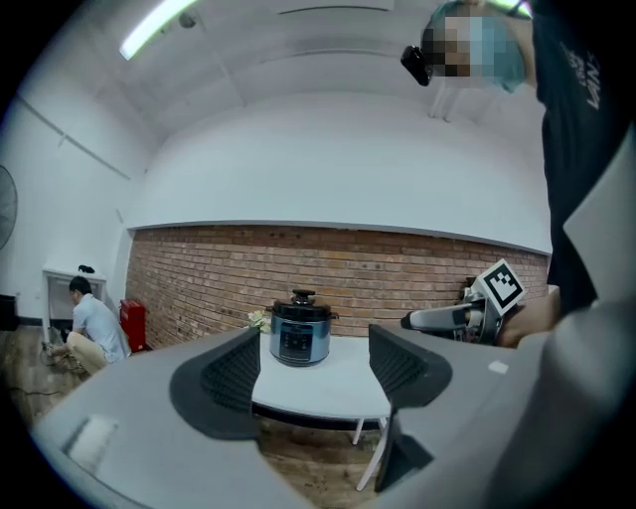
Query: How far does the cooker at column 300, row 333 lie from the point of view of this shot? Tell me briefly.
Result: In this image, the depth of the cooker at column 300, row 333 is roughly 47.1 cm.
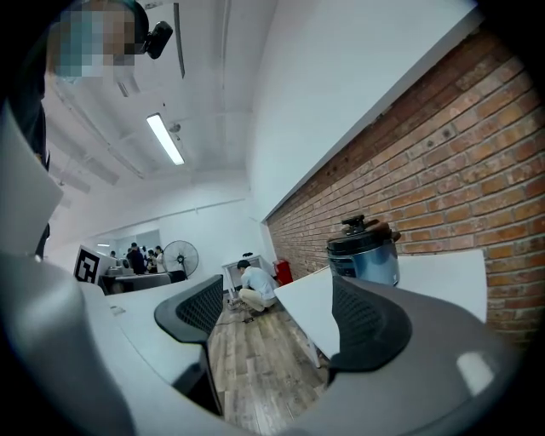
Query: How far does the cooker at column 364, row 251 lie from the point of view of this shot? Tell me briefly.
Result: In this image, the depth of the cooker at column 364, row 251 is roughly 32.4 cm.
